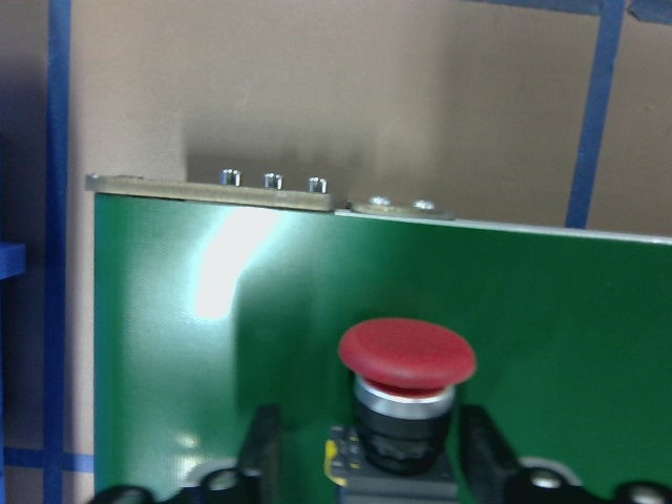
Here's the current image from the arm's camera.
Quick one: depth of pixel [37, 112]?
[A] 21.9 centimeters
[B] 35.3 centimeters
[A] 21.9 centimeters
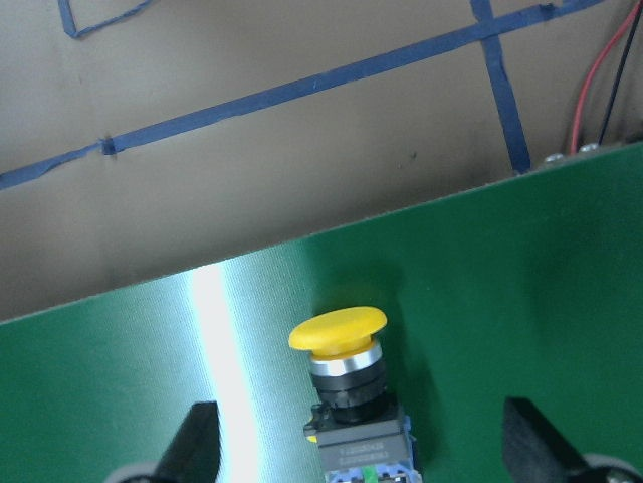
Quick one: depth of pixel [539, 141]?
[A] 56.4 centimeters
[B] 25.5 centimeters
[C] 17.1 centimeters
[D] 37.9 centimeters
[B] 25.5 centimeters
